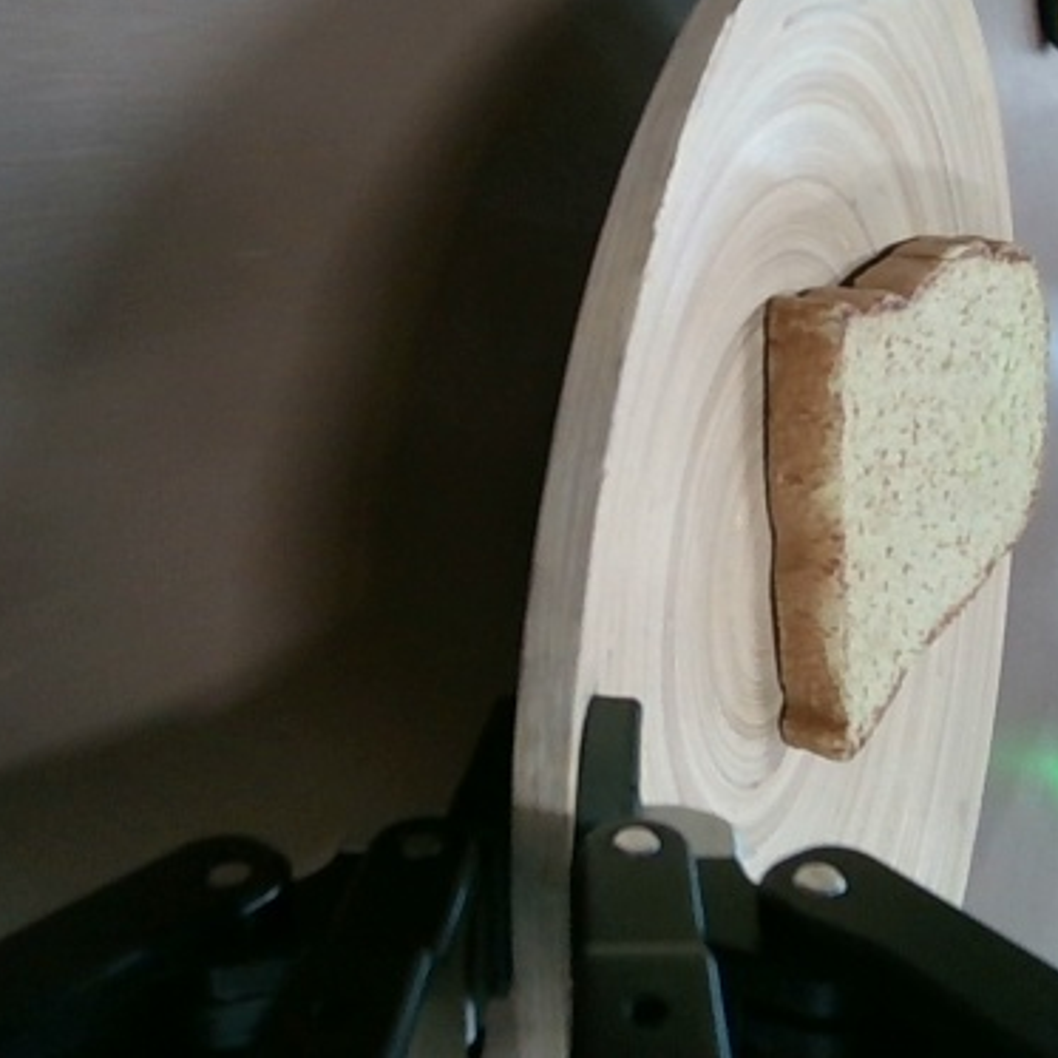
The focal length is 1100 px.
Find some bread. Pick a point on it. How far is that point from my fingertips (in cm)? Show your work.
Where the fingertips would meet: at (558, 805), depth ≈ 16.4 cm
Bread: at (917, 477), depth ≈ 26.9 cm
Ahead = object depth - fingertip depth = 26.9 - 16.4 = 10.5 cm
Right of the fingertips ≈ 8.1 cm
Down from the fingertips ≈ -4.1 cm
Total distance = √(ahead² + right² + down²) = √(10.5² + 8.1² + (-4.1)²) = 13.9 cm
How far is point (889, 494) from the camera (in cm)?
25.6
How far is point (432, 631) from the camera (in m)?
0.193
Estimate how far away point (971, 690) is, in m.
0.351
